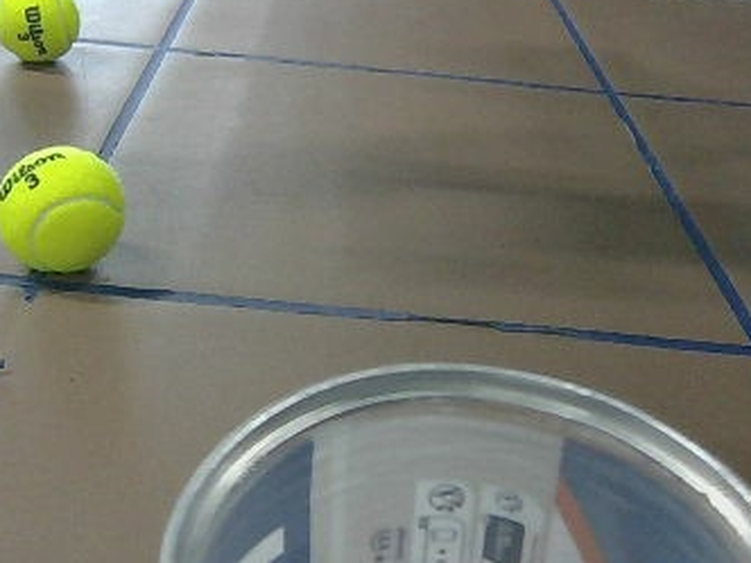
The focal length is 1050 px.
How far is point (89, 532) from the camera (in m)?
0.409
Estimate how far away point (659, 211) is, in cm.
72.5
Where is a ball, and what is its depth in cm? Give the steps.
Position in the image: (57, 200)
Endpoints: (59, 145), (59, 272)
Span in pixels = 272 - 145 = 127 px
Actual span ≈ 6.7 cm
Distance = focal length × actual span / span in pixels = 1050 × 6.7 / 127 = 55.4 cm
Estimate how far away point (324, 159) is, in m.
0.750
